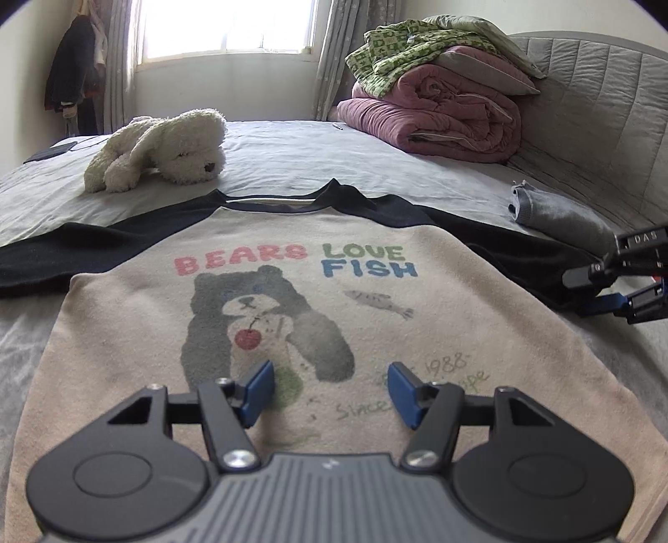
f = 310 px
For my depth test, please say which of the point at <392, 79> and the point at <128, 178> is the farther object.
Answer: the point at <392, 79>
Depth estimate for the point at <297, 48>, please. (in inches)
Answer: 75.9 in
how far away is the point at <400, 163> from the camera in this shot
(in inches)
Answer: 25.4 in
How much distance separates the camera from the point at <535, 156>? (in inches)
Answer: 32.9 in
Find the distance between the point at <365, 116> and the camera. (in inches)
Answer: 39.3 in
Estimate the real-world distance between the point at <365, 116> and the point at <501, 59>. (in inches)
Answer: 22.1 in
